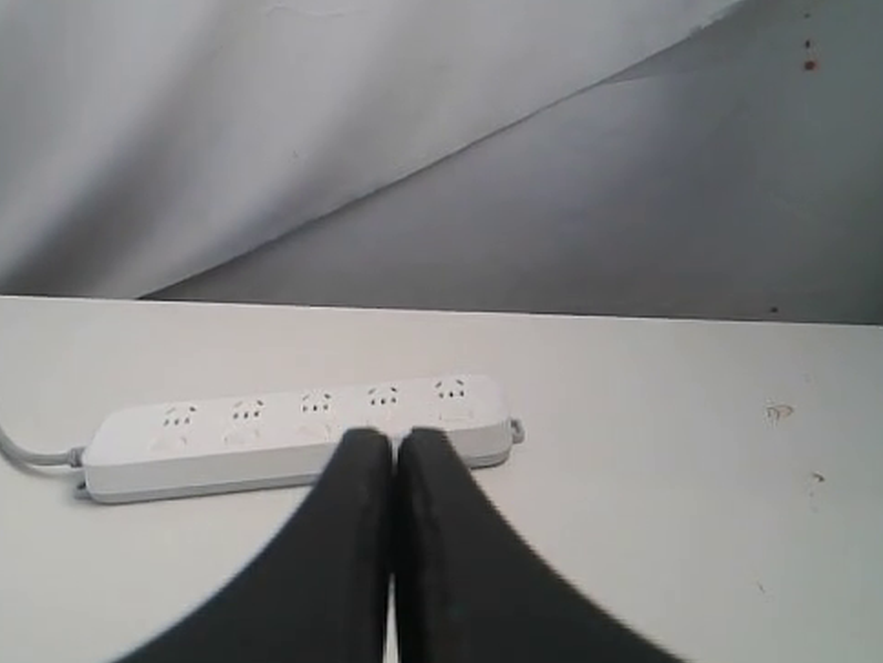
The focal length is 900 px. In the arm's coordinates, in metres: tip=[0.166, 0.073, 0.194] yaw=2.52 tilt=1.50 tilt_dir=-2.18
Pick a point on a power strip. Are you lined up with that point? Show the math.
Power strip: pixel (289, 431)
Spot straight below the gripper: below the image
Offset right in the image ≈ -0.075 m
Offset up in the image ≈ 0.346 m
Image right, in the arm's axes = (cos(yaw), sin(yaw)) = (cos(2.52), sin(2.52)) = (-0.813, 0.582)
Image up, in the arm's axes = (-sin(yaw), cos(yaw)) = (-0.582, -0.813)
Move = offset right × image right + offset up × image up = -0.075 × (-0.813, 0.582) + 0.346 × (-0.582, -0.813) = (-0.140, -0.325) m
New position = tip + move = (0.166, 0.073) + (-0.140, -0.325) = (0.026, -0.252) m
Length of the move = √((-0.140)² + (-0.325)²) = 0.354 m
Lined up (within 0.02 m)? 0.354 ≥ 0.02, so no
